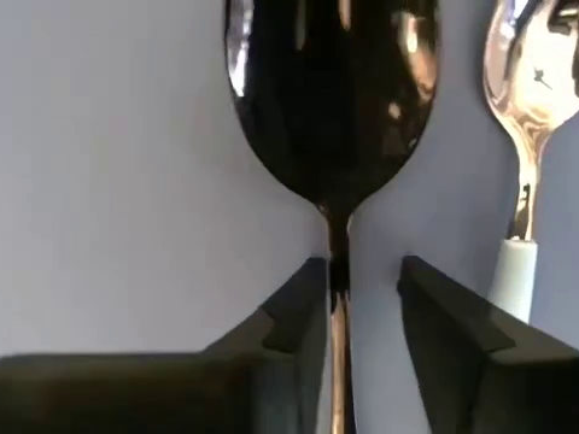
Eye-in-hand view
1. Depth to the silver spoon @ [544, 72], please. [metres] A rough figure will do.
The camera is 0.09m from the silver spoon @ [544, 72].
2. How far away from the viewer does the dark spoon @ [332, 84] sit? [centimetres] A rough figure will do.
It's roughly 9cm from the lens.
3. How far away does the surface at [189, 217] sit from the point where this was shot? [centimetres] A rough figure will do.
Approximately 11cm.
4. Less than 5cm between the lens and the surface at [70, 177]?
No.
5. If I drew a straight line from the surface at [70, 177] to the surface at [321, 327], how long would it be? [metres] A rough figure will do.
Close to 0.08m.
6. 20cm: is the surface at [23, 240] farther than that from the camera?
No.
